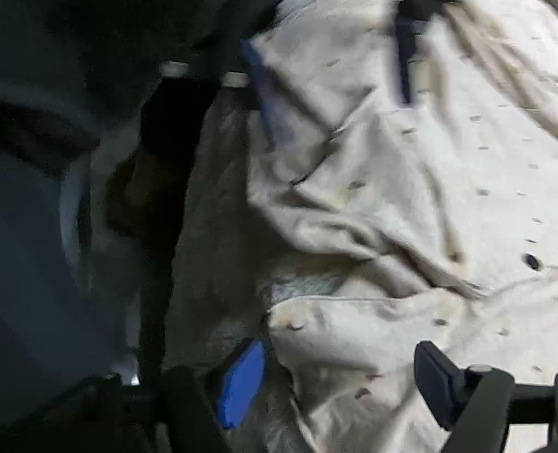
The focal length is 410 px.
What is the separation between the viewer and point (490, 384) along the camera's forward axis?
78mm

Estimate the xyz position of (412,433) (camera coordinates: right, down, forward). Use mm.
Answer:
(68, 109, 191)

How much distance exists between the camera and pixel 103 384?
3.38 inches

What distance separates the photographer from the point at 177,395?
0.081 m

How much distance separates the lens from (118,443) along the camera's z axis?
2.34 inches

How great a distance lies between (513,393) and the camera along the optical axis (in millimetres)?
76

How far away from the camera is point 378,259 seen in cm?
23.7

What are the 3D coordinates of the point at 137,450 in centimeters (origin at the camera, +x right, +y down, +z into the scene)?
(-2.4, 3.6, 5.8)

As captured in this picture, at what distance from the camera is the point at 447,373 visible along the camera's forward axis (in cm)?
9.3

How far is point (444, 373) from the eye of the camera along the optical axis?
9.5cm

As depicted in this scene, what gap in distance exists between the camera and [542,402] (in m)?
0.072
